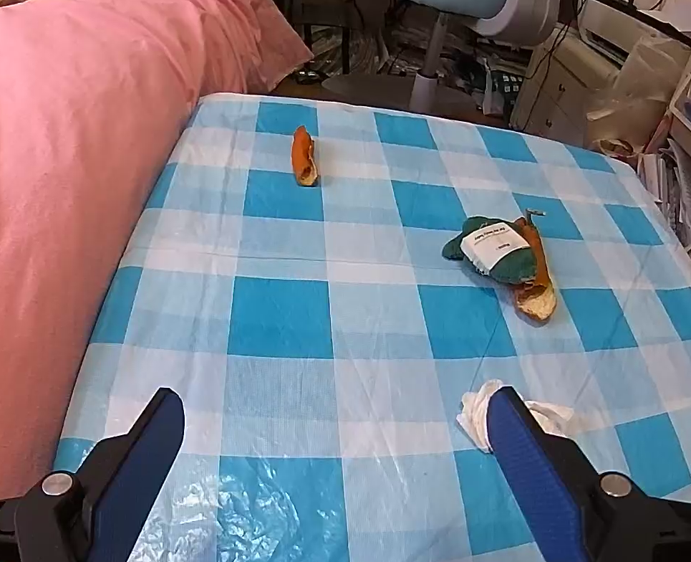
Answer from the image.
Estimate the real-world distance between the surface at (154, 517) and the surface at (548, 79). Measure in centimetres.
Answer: 142.0 cm or so.
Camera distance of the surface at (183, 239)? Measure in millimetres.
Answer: Its depth is about 269 mm.
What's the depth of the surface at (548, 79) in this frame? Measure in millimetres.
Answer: I'd estimate 1155 mm.
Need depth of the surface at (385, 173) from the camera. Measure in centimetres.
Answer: About 35.4 cm.
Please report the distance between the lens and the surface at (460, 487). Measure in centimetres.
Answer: I'd estimate 19.3 cm.
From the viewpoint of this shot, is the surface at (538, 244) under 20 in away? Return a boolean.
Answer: True
